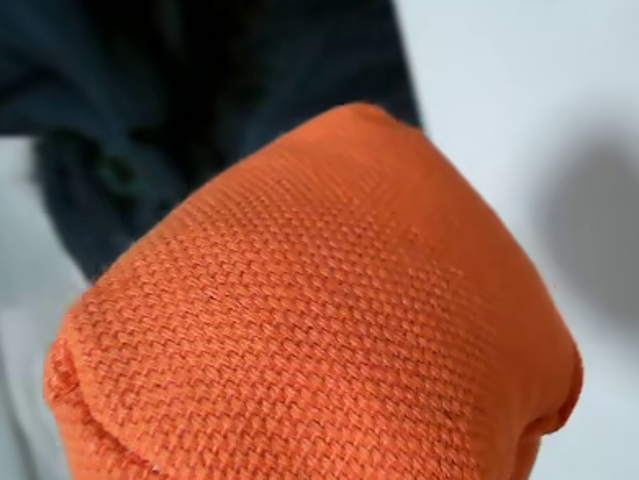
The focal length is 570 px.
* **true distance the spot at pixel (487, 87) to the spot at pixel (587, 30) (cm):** 5.7
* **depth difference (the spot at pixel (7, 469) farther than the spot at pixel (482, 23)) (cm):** 58.0
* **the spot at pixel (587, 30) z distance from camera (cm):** 19.6
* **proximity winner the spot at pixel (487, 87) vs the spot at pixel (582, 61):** spot at pixel (582, 61)
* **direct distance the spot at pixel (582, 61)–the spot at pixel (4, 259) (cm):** 73.5
